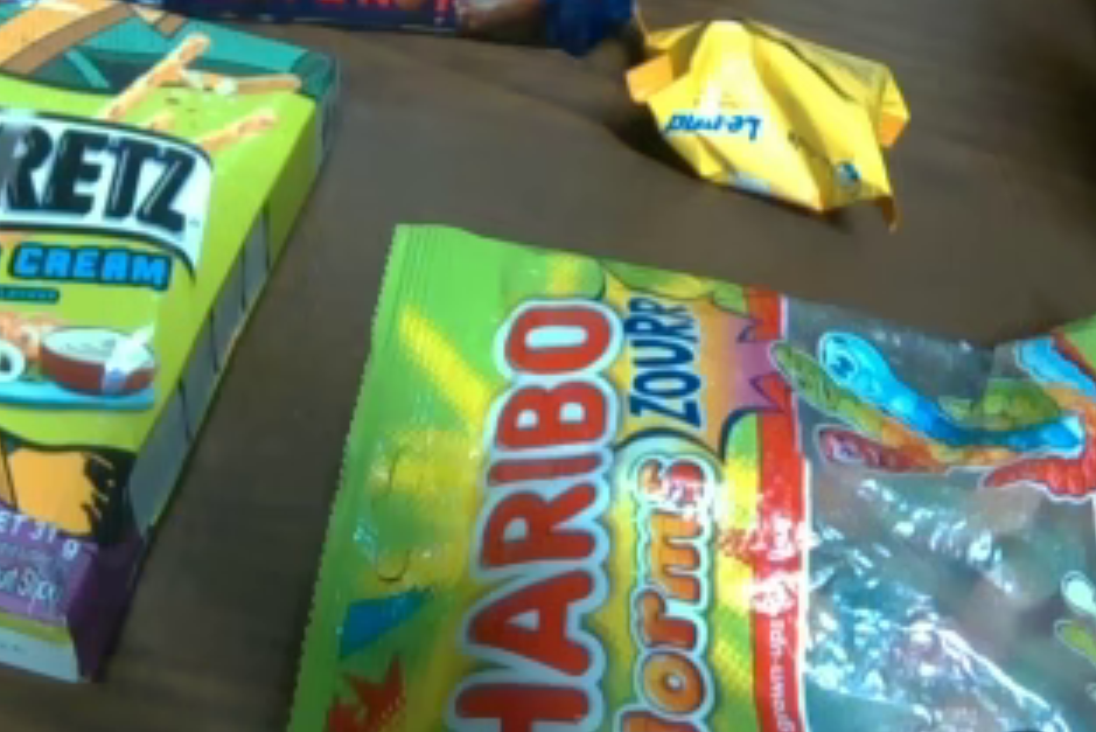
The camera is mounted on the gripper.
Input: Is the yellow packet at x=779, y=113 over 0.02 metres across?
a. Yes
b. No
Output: a. Yes
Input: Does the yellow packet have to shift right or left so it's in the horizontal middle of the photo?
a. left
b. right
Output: a. left
